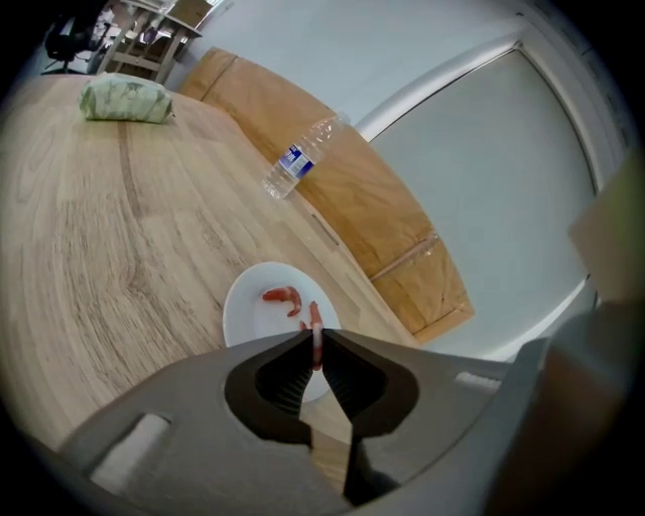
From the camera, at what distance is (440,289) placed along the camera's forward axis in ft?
1.561

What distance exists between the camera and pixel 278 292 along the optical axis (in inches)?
6.51

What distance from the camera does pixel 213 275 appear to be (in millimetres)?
127

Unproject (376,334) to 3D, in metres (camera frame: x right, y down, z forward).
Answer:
(0.122, 0.171, 0.306)

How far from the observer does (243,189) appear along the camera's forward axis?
245 millimetres

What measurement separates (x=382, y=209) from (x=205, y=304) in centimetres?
48.9

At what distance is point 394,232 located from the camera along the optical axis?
46.2 centimetres

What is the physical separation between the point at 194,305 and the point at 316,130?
0.341 meters

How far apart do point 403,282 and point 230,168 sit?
601 mm

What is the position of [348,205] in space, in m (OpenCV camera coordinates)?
(0.086, -0.170, 0.473)

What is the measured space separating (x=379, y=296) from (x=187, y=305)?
0.485 meters

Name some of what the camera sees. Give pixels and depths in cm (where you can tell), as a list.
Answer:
- thin pink shrimp (317,334)
- plate (247,307): 13.1 cm

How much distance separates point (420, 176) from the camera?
54.8cm

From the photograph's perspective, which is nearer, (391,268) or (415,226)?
(415,226)

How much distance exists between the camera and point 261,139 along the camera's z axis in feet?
1.537

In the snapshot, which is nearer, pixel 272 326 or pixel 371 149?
pixel 272 326

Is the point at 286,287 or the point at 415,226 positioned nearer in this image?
the point at 286,287

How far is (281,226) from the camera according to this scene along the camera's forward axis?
272 mm
